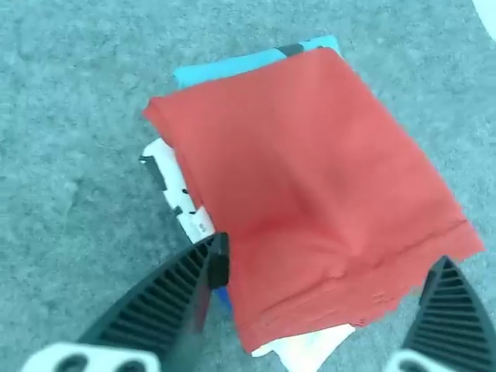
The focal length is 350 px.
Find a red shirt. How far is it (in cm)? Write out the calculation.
Position in the image: (310, 171)
Edges: (265, 66), (373, 319)
Size in pixels = √((373 − 265)² + (319 − 66)²) = 275 px
Physical size ≈ 17.0 cm
Distance = focal length × physical size / size in pixels = 350 × 17.0 / 275 = 21.6 cm
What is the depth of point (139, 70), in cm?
27.3
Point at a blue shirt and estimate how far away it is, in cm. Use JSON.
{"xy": [225, 70], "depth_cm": 26.7}
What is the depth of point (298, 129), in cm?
21.8
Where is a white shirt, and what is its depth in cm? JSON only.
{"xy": [172, 190], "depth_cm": 21.3}
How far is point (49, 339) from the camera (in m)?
0.222
